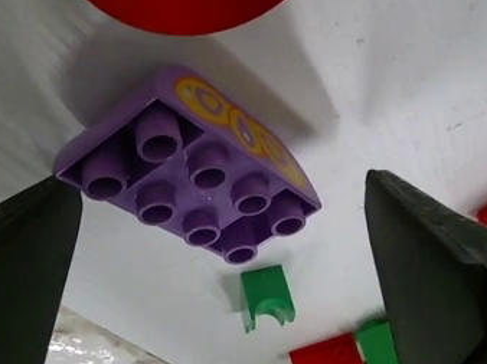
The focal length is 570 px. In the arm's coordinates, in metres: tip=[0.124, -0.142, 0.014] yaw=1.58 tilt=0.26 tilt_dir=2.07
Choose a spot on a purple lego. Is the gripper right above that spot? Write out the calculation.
Purple lego: at (194, 170)
Where the gripper would land: (218, 182)
Gap right in the image: about -0.008 m
Gap up in the image: about 0.023 m
Image right, in the arm's axes = (cos(yaw), sin(yaw)) = (cos(1.58), sin(1.58)) = (-0.009, 1.000)
Image up, in the arm's axes = (-sin(yaw), cos(yaw)) = (-1.000, -0.009)
Move = gap right * image right + gap up * image up = -0.008 * (-0.009, 1.000) + 0.023 * (-1.000, -0.009) = (-0.023, -0.008) m
New position = tip + move = (0.124, -0.142) + (-0.023, -0.008) = (0.101, -0.150) m
Length of the move = sqrt((-0.023)^2 + (-0.008)^2) = 0.024 m
Lined up (within 0.02 m)? 0.024 >= 0.02, so no
